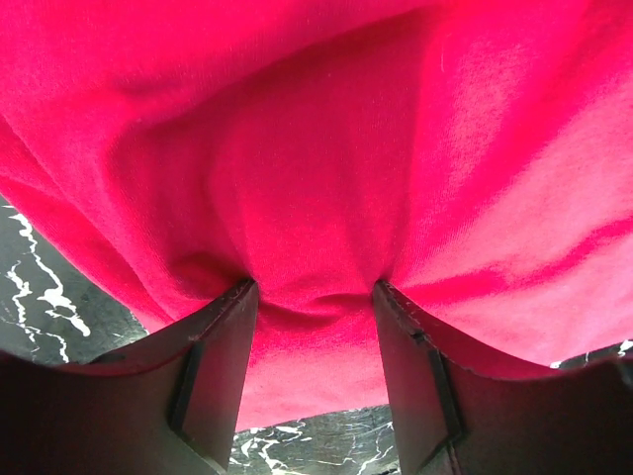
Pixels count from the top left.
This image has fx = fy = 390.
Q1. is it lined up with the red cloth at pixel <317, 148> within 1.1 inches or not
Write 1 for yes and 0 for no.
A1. 0

